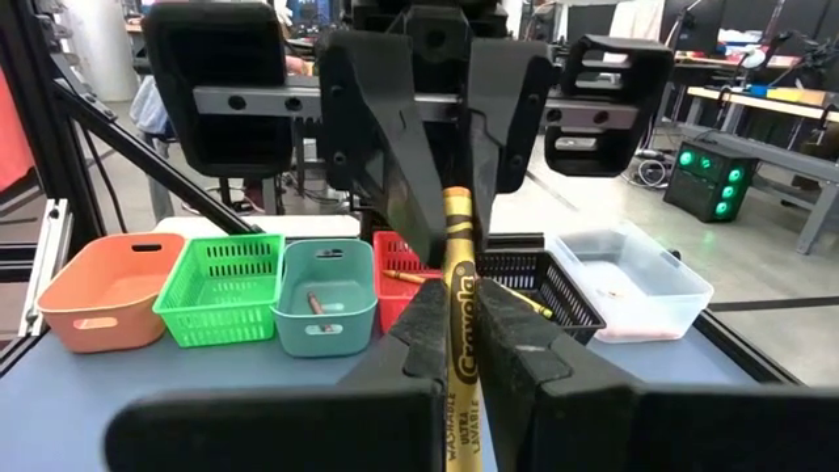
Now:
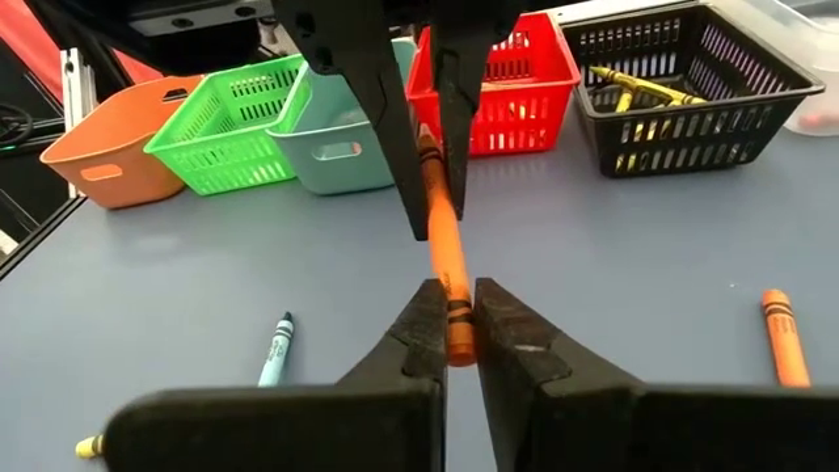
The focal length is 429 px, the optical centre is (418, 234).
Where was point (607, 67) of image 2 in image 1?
[494, 278]
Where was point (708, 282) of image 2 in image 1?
hidden
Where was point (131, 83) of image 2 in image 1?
[105, 233]
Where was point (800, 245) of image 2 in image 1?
hidden
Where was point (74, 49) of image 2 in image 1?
[63, 199]
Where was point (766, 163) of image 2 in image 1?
hidden
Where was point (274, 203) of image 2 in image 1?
[254, 361]
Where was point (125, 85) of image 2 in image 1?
[99, 234]
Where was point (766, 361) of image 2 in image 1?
out of view
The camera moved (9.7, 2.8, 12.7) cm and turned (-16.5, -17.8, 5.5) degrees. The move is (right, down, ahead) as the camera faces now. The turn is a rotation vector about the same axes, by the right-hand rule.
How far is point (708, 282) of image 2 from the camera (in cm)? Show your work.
Same point in image 1: hidden, so can't triangulate
Estimated depth ≈ 20.3 cm
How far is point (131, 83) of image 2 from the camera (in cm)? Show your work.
Same point in image 1: (105, 233)
Lens distortion: small
Without the rotation = (105, 233) rotated by (16.5, 17.8, -5.5) degrees = (266, 136)
Disparity in x = 266 - 131 = 135 px
Pixels from centre = 266 - 418 = -152 px
Depth = (focal length · move right - pixels from centre · move ahead) / disparity = (429 · 9.7 - (-152) · 12.7) / 135 = (4161.3 - (-1930.4)) / 135 = 6091.7 / 135 = 45.1 cm
